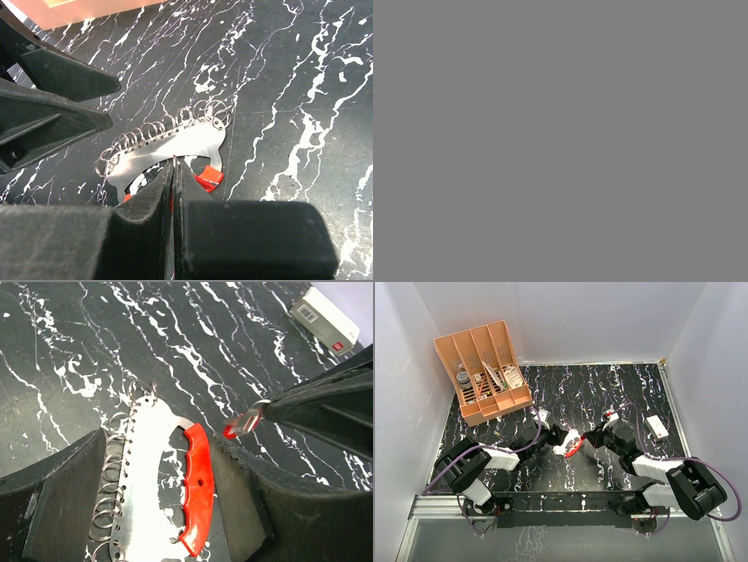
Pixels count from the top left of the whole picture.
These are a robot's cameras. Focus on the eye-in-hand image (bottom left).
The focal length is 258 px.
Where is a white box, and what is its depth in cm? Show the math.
Position in the image: (325, 317)
Edges: (301, 299), (353, 346)
Size in the image = sqrt((353 - 301)**2 + (346 - 299)**2) = 70 px
Real size ~ 11.4 cm
Depth = focal length * real size / size in the image = 258 * 11.4 / 70 = 42.0 cm
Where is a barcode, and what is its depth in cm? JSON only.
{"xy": [307, 312], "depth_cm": 42.0}
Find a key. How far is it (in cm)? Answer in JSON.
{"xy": [244, 423], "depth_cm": 20.3}
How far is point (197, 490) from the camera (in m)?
0.229
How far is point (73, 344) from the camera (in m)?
0.248
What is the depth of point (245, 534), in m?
0.089
